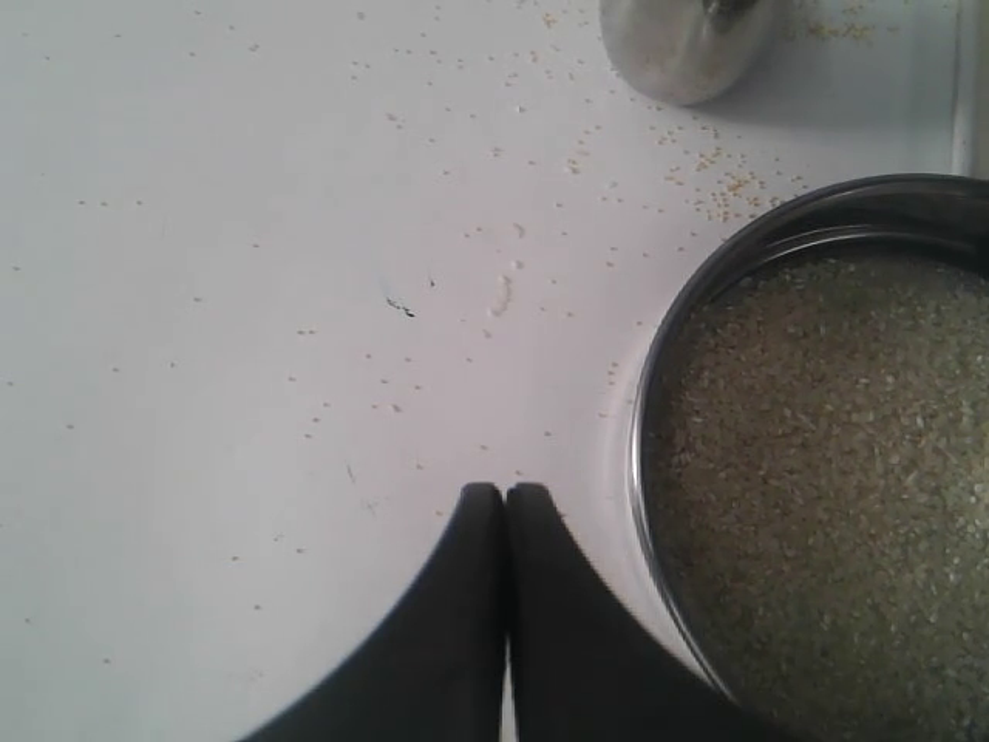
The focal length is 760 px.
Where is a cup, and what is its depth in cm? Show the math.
Pixel: (680, 54)
Endpoints: (608, 53), (757, 53)
Apparent size = 757 − 608 = 149 px
Actual size ≈ 6.1 cm
Distance from the camera = focal length × actual size / apparent size = 760 × 6.1 / 149 = 31.1 cm
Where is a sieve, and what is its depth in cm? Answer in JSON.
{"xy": [649, 387], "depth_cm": 25.8}
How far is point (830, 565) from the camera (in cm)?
27.4
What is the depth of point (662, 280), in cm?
31.9
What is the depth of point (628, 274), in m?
0.320
